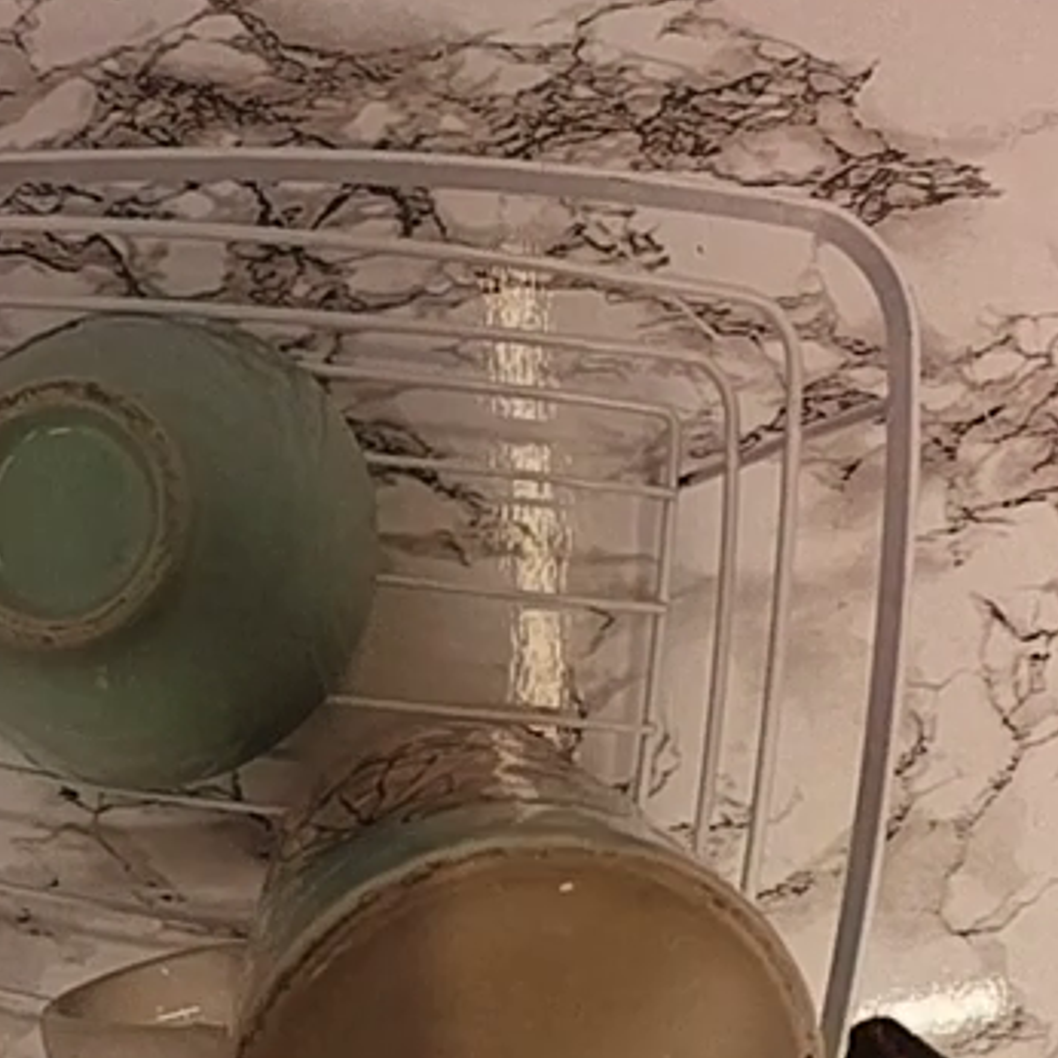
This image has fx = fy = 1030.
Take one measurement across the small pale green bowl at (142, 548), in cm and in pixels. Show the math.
Physical span ~ 10.2 cm
Edges: (120, 783), (159, 319)
Apparent span = sqrt((159 - 120)**2 + (783 - 319)**2) = 466 px
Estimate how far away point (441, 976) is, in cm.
11.0
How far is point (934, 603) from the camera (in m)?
0.271
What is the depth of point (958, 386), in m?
0.275
